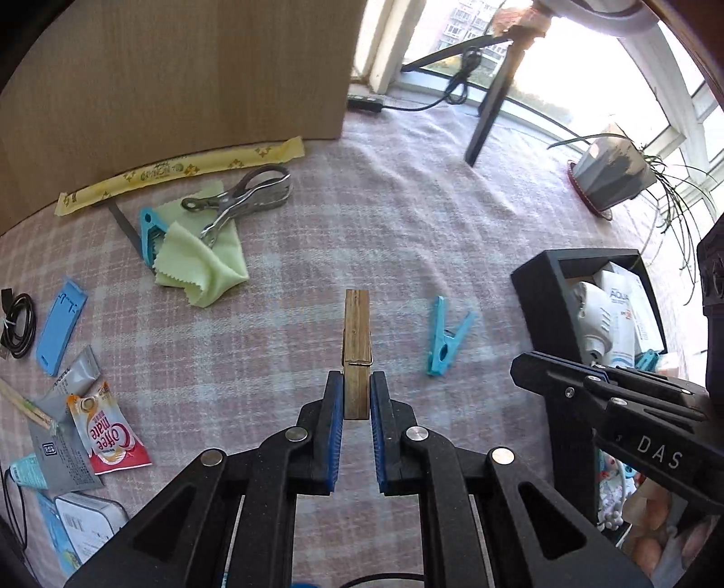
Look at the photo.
Tell me the distance between the camera and pixel 192,158. Measure in mm.
=> 189mm
Tell me the distance between the camera and pixel 253,286. Measure in mm.
=> 177mm
Tell me the distance between the camera and pixel 567,214. Measure in mm.
=> 271mm
Tell me the distance between the camera and pixel 395,338. Measure in mm.
=> 181mm
Tell me the distance between the camera and pixel 370,491. Measure in mm.
=> 146mm
